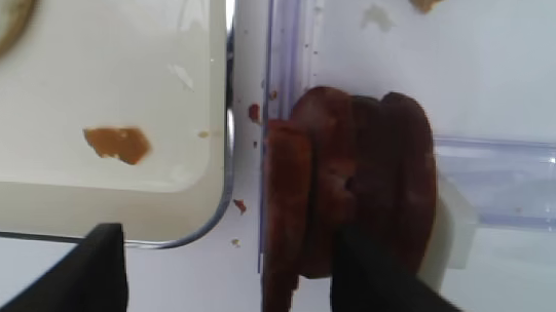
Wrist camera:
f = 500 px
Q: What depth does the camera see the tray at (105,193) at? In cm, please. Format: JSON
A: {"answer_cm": 20.6}
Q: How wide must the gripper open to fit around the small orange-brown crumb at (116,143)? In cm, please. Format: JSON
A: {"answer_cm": 1.3}
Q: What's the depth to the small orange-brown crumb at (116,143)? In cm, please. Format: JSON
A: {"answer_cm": 19.8}
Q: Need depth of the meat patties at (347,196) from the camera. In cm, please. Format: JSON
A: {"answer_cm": 13.4}
